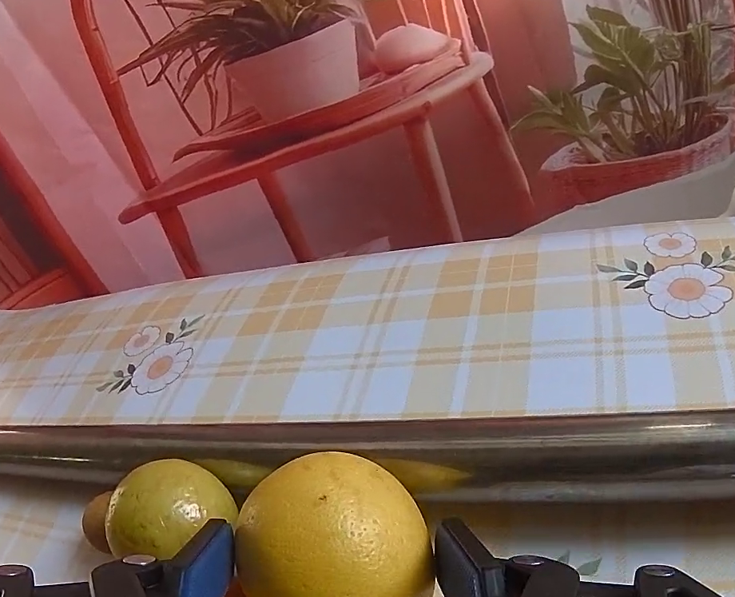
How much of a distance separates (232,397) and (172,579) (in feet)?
0.600

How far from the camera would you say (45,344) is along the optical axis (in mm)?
396

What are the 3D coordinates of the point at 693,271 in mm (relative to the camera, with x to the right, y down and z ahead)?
(145, -17, 239)

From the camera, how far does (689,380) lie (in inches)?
7.67

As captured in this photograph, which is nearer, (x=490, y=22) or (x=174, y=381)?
(x=174, y=381)

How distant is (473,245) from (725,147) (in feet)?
2.309

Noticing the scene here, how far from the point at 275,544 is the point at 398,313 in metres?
0.169

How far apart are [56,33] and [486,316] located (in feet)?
1.737

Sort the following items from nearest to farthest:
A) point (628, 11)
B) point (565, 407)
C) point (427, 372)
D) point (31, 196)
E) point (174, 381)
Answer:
point (565, 407)
point (427, 372)
point (174, 381)
point (31, 196)
point (628, 11)

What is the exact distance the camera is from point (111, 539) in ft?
0.585

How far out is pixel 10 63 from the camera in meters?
0.511

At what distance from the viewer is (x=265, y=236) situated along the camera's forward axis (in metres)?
0.708

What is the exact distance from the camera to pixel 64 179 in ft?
1.961

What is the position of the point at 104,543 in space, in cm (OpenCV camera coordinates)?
(-10.4, 9.4, 20.4)

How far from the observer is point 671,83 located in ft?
2.323

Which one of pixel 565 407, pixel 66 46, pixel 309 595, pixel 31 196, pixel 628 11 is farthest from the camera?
pixel 628 11

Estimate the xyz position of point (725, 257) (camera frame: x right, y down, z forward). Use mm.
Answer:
(164, -25, 239)

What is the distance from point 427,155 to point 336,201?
0.120 meters

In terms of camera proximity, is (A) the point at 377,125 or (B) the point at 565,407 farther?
(A) the point at 377,125

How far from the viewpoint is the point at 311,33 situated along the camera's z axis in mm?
585

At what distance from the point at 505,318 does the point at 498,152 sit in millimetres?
519

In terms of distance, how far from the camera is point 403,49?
62.1 cm

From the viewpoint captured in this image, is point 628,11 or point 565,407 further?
point 628,11
